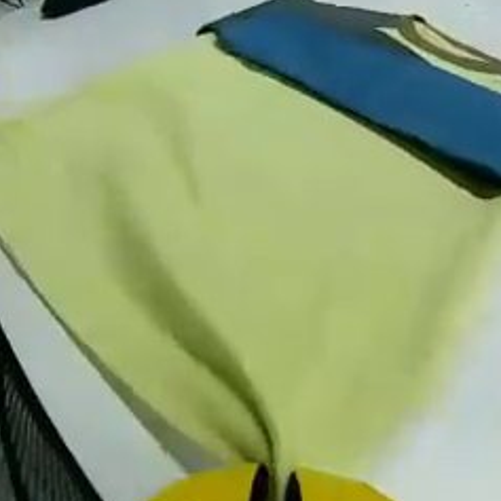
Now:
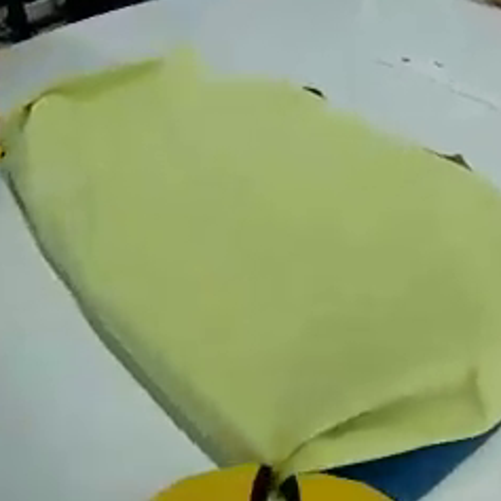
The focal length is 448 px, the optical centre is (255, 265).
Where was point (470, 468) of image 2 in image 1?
out of view
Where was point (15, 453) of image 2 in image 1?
[291, 203]
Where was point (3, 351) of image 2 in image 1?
[254, 152]
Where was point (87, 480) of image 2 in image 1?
[350, 212]
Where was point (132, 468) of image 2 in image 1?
[376, 204]
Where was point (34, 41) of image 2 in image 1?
out of view
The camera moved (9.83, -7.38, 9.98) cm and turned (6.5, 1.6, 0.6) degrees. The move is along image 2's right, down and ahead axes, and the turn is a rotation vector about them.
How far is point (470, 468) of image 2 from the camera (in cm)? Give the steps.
In image 1: out of view, so can't triangulate
Estimated depth ~ 13.0 cm
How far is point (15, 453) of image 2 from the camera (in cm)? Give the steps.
In image 1: (291, 203)
Lens distortion: too large to triangulate
Estimated depth ~ 13.4 cm
